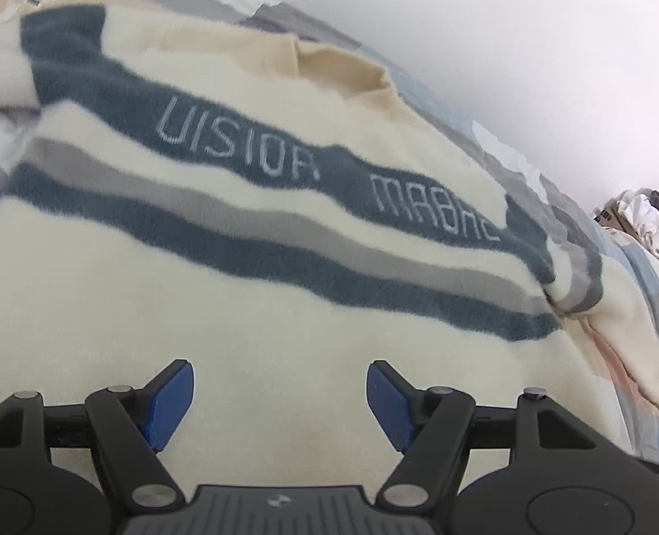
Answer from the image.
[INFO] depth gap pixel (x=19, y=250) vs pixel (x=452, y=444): 96mm
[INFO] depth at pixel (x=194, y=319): 205mm
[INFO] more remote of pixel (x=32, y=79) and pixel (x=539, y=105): pixel (x=539, y=105)
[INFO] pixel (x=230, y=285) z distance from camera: 229mm
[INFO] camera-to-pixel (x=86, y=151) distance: 228mm
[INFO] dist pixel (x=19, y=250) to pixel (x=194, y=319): 98mm
